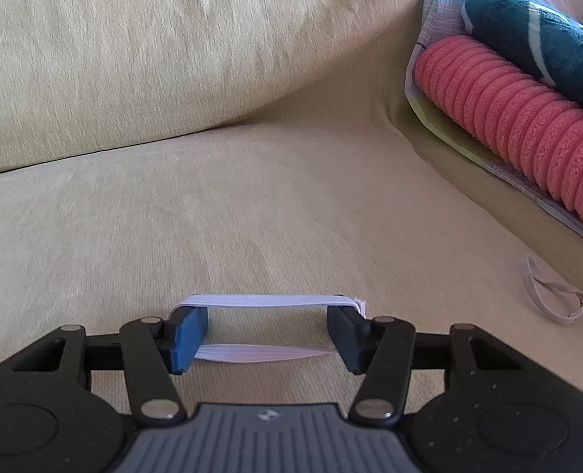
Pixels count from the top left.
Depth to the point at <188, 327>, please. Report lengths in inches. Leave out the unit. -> 4.2
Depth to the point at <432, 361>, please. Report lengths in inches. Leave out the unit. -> 3.5
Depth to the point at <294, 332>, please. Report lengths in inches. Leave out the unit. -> 6.0
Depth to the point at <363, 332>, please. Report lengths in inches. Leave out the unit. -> 4.0
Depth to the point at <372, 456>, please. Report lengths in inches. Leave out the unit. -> 1.8
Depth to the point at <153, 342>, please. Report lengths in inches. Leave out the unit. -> 3.3
